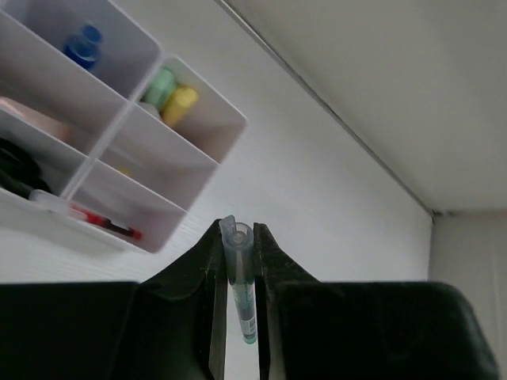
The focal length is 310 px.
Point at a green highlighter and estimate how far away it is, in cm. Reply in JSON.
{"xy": [161, 87], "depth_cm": 26.3}
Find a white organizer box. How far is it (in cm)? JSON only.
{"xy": [226, 127], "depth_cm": 31.4}
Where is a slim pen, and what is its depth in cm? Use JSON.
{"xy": [242, 285], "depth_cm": 12.6}
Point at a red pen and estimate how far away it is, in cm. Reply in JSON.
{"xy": [103, 222], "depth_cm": 27.8}
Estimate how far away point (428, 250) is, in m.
0.890
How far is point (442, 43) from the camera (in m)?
0.455
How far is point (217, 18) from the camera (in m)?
0.463
